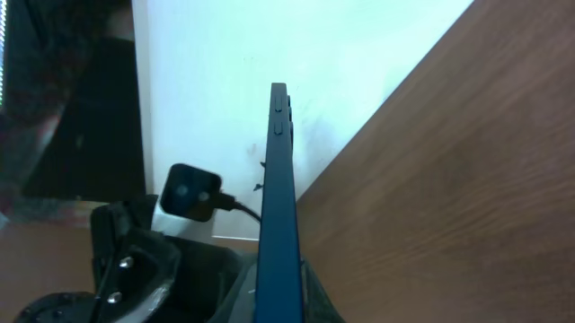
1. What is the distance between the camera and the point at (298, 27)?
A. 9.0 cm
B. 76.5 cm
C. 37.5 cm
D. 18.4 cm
C
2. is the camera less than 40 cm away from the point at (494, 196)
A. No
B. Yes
B
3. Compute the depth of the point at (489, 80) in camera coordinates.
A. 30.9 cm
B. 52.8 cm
A
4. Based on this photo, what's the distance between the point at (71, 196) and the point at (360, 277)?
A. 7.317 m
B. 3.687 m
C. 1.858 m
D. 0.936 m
D
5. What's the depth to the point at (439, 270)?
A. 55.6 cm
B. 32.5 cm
B
